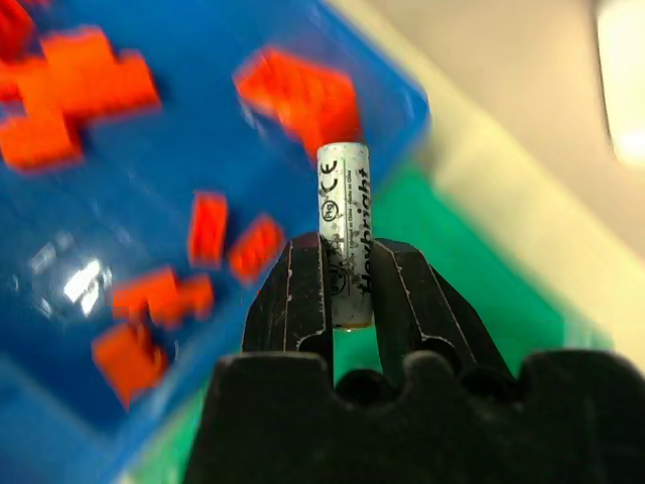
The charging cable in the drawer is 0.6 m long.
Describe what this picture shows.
A black gripper holds a small white battery above a blue tray with orange-red blocks in it and a green area beside it.
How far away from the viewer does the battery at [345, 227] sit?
10.2 cm
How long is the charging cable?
0.6 m
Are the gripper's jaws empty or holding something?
Holding something
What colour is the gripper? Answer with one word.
Black
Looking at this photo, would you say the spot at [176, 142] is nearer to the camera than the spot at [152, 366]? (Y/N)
N
